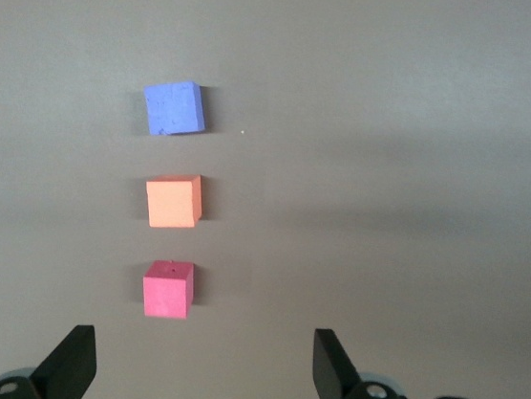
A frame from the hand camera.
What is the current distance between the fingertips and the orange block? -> 319 mm.
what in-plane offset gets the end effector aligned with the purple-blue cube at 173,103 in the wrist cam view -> Left: 57 mm and up: 164 mm.
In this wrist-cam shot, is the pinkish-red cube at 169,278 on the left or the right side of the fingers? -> Left.
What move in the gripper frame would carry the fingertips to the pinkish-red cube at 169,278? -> Left: 71 mm, down: 63 mm and forward: 338 mm.
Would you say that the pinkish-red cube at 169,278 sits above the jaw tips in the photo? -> Yes.
